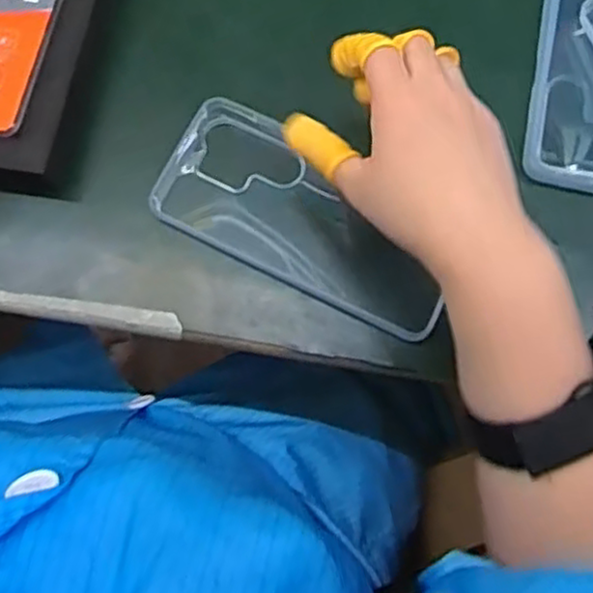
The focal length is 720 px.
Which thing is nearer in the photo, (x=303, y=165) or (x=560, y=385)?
(x=560, y=385)

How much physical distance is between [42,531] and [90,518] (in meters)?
0.017

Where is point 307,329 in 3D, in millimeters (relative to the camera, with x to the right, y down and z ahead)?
(6, 17, 392)

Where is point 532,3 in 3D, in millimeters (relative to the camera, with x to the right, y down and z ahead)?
(145, -180, 425)

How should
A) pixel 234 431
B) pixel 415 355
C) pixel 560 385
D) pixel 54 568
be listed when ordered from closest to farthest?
pixel 54 568 < pixel 560 385 < pixel 415 355 < pixel 234 431

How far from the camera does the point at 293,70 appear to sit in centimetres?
42.1

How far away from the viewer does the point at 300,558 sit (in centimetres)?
27.2

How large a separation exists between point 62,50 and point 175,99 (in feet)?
0.243

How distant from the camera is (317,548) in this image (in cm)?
28.0

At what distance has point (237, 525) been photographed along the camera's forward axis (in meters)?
0.281

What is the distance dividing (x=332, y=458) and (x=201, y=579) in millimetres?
257

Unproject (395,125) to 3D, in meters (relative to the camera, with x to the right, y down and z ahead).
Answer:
(0.044, -0.076, 0.311)

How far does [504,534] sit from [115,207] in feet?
0.865

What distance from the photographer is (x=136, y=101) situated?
41.1 cm

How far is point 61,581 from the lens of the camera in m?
0.255

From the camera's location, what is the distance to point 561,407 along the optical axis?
29.5 centimetres

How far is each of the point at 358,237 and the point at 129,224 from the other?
0.145 meters

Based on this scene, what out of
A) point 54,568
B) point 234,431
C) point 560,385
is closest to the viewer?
point 54,568

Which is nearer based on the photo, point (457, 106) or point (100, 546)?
point (100, 546)

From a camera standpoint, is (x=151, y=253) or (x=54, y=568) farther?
(x=151, y=253)

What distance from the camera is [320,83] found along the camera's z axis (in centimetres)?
41.9

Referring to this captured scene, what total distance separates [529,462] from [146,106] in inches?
10.98

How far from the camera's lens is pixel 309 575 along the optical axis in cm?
26.4
